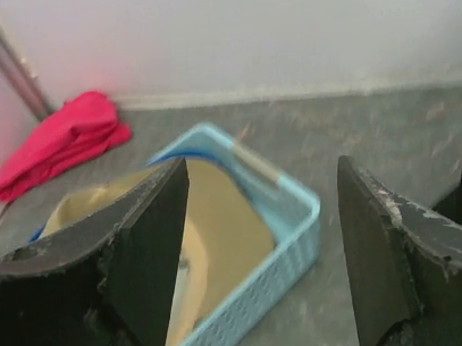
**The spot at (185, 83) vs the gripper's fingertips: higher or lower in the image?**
higher

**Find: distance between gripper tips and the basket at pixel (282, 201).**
34.4 centimetres

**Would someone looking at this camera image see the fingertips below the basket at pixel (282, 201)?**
no

